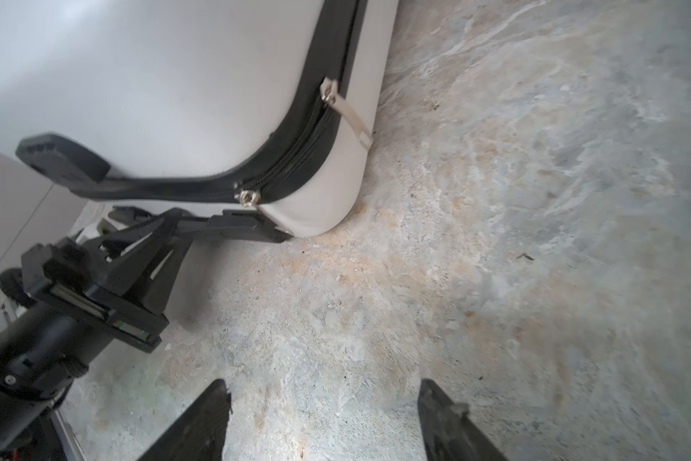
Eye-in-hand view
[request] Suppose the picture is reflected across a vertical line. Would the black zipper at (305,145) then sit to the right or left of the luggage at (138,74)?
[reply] Left.
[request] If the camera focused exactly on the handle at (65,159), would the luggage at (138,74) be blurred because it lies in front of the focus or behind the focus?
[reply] In front of the focus.
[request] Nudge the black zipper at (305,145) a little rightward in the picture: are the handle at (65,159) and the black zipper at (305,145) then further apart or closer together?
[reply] Further apart.
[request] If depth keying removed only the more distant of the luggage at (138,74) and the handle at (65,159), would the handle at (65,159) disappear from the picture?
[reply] Yes.
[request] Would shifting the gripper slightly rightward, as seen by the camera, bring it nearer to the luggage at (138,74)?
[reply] No.
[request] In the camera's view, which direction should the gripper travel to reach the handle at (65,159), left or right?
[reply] Left.
